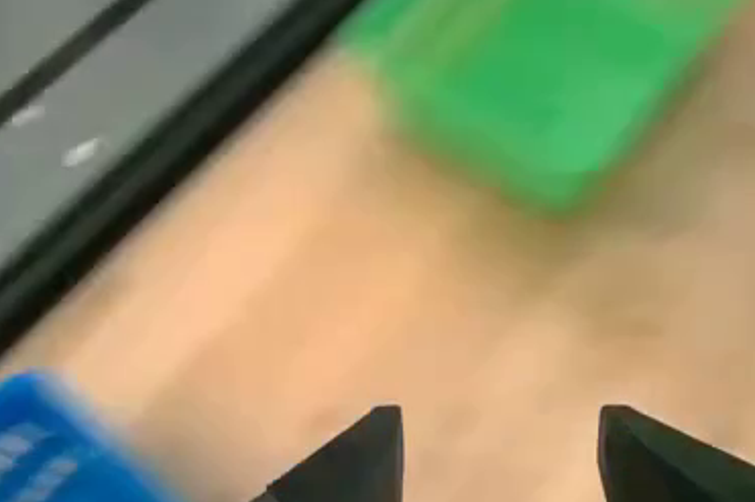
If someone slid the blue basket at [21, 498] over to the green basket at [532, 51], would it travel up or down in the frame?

Up

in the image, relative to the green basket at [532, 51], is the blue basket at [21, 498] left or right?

Left

